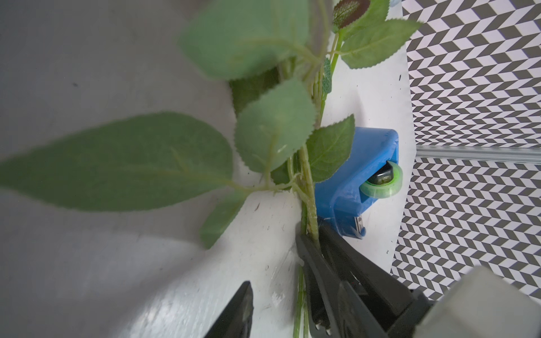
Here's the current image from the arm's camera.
What's the depth to pixel x=340, y=50? A rough figure will do. Reply in plain English.
About 15 cm.

what is distance of pixel x=340, y=251 to the camera
A rough figure will do. Reply in plain English.
15 cm.

Checking: how far is pixel x=168, y=40 from my camera right now? A rough figure will do. Reply in plain English.
Maybe 8 cm.

